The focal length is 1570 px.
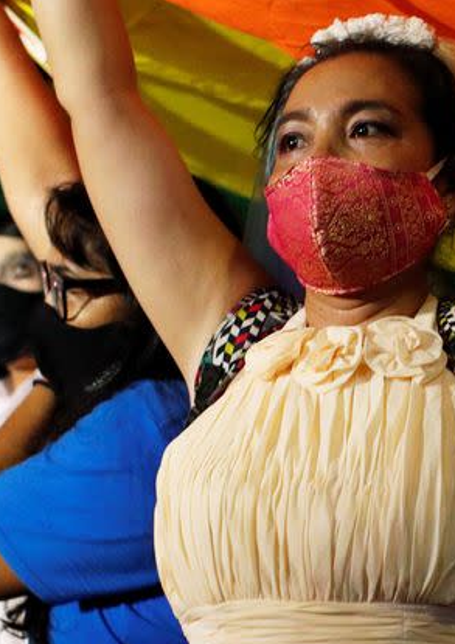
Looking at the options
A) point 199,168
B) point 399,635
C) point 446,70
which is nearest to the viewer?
point 399,635

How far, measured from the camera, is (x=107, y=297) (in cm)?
269

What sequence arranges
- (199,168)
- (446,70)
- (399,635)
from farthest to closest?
(199,168) → (446,70) → (399,635)

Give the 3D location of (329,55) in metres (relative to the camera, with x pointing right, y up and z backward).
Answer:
(0.15, 0.39, -2.26)

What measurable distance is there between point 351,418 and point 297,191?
322 mm

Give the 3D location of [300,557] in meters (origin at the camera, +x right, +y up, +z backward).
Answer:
(0.09, -0.28, -1.88)

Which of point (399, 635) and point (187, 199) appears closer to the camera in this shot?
point (399, 635)

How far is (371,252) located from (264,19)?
102 centimetres

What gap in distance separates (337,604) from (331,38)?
2.79 feet

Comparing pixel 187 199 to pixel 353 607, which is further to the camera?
pixel 187 199

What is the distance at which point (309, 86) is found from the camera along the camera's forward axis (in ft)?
7.24

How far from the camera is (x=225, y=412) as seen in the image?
6.67ft

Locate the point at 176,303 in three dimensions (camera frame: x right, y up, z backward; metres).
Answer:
(-0.07, 0.03, -2.23)

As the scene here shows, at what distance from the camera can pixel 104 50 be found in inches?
90.5

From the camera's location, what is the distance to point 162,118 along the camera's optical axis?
134 inches

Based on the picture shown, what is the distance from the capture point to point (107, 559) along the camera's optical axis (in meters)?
2.40

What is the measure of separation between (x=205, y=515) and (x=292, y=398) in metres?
0.18

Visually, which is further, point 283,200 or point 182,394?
point 182,394

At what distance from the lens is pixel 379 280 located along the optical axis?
6.83 ft

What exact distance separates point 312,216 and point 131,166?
332 mm

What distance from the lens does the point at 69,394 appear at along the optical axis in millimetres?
2633

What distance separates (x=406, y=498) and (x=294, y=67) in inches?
30.7

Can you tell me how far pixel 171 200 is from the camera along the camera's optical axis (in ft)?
7.36
